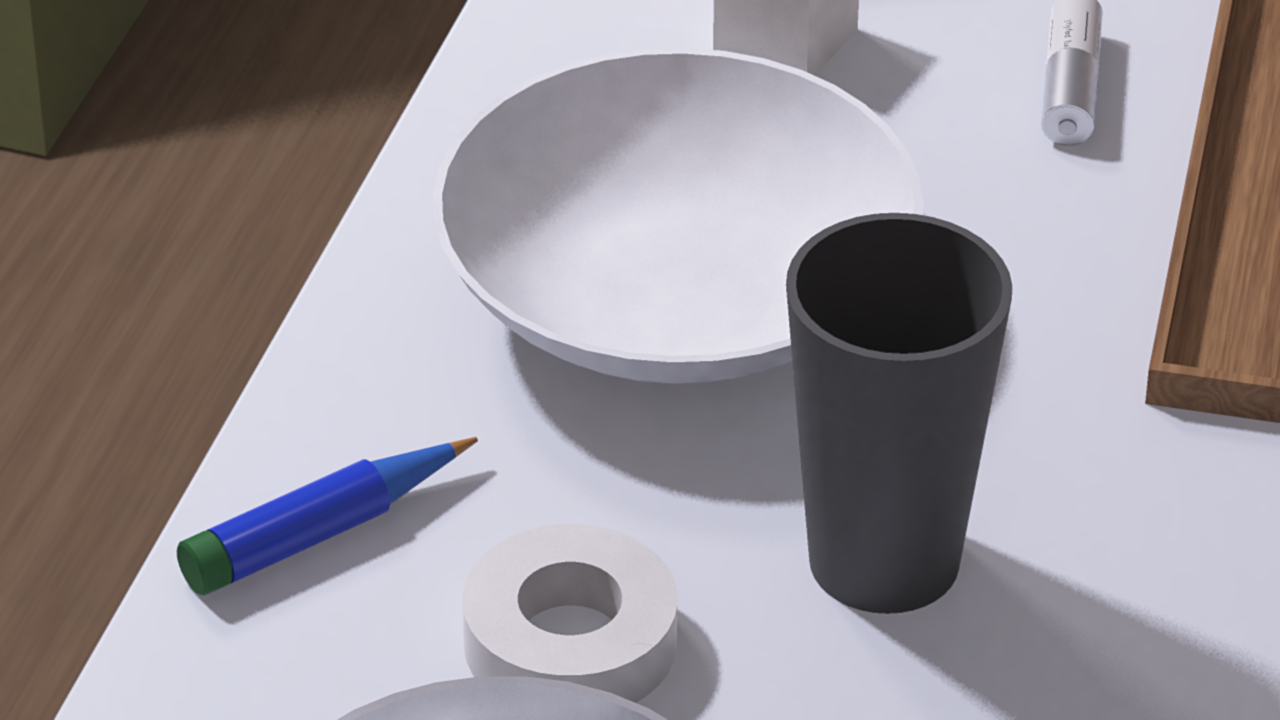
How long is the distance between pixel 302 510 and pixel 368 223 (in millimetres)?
161

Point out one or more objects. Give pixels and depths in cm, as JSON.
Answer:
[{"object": "bowl", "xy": [660, 206], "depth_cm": 156.7}, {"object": "cup", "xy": [893, 408], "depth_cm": 135.9}]

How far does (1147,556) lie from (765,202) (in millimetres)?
202

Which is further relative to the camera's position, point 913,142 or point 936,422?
point 913,142

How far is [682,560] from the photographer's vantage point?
4.738 feet

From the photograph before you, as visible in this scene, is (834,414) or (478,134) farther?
(478,134)

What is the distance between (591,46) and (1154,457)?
28.1 cm

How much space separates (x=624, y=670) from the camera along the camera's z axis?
1.39 metres

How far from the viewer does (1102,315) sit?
1532 millimetres

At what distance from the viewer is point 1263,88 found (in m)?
1.62

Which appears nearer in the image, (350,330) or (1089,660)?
(1089,660)

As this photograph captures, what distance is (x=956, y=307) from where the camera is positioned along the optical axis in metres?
1.40

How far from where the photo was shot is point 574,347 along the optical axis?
1460mm

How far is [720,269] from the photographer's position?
60.73 inches

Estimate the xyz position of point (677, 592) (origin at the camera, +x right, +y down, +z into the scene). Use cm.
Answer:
(1.2, 7.2, 143.4)

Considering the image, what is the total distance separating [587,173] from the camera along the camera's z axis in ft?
5.14

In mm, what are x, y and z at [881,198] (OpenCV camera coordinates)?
(80, -54, 1536)

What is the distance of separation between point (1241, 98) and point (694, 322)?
22.7 cm
